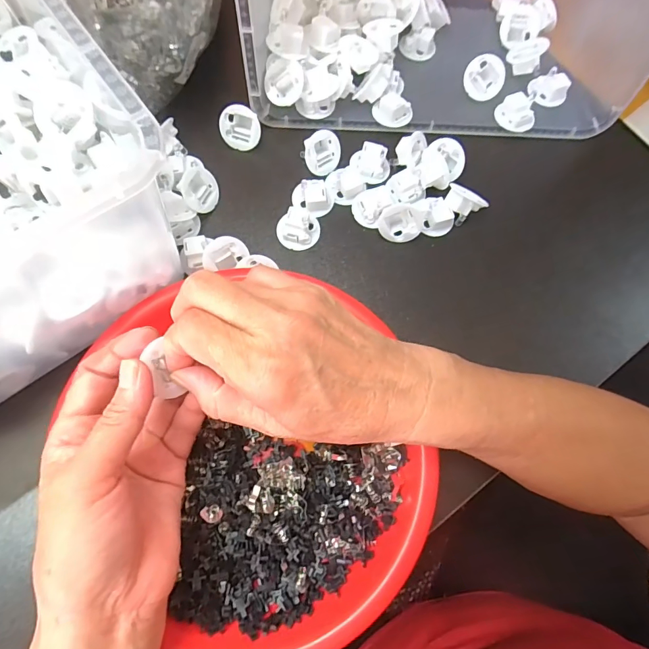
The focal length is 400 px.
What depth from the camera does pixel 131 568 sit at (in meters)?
0.18

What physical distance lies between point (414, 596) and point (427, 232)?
42.2 centimetres

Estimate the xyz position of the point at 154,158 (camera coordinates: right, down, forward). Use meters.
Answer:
(-0.068, -0.067, 0.160)

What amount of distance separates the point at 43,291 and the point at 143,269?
0.179 ft

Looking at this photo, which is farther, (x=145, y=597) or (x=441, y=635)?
(x=441, y=635)

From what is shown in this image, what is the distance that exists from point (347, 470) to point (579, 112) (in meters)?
0.35

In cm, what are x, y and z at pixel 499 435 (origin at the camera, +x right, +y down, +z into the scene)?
(9.1, 5.8, 20.8)

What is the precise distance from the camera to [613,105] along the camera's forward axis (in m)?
0.32

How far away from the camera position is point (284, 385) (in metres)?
0.17

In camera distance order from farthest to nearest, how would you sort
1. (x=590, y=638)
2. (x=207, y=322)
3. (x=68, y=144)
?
(x=590, y=638) → (x=68, y=144) → (x=207, y=322)

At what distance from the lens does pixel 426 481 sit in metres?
0.24

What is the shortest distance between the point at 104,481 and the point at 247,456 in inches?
3.85

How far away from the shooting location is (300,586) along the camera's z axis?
0.23 meters

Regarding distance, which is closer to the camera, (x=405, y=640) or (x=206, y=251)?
(x=206, y=251)

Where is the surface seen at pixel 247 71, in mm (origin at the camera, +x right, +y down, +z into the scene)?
(-57, -187, 294)

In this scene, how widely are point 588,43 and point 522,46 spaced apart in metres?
0.05

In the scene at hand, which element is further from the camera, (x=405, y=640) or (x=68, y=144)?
(x=405, y=640)

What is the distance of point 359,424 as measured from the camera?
7.42 inches

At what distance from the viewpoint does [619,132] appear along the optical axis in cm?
34.9

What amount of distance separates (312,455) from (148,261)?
0.537 feet

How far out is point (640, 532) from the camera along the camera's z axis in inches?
10.17

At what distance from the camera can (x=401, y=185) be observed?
0.32 m

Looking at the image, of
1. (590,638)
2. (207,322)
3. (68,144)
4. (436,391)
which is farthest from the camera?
(590,638)
